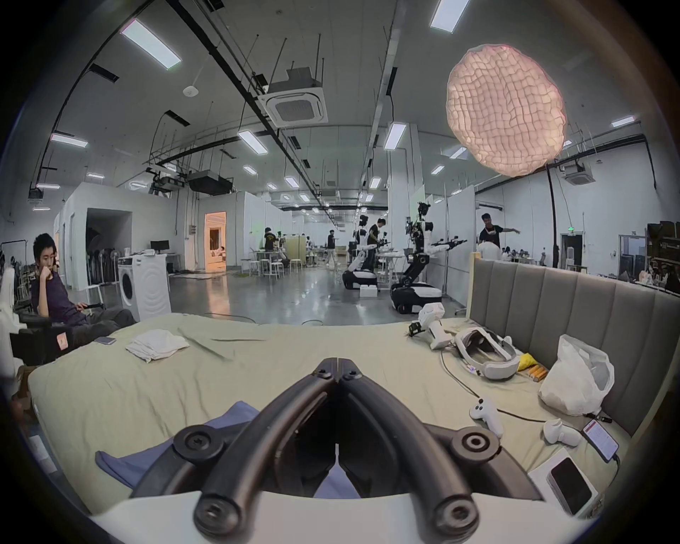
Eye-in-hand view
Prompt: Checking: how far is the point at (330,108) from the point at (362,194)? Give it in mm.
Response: 3315 mm

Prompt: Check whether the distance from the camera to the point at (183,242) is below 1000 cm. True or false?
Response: True

